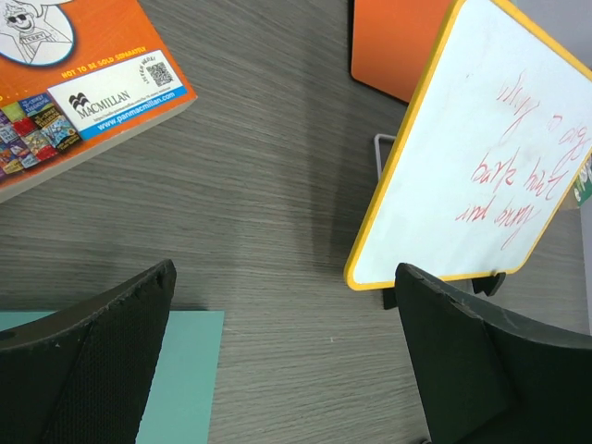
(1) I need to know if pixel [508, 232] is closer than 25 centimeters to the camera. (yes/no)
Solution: no
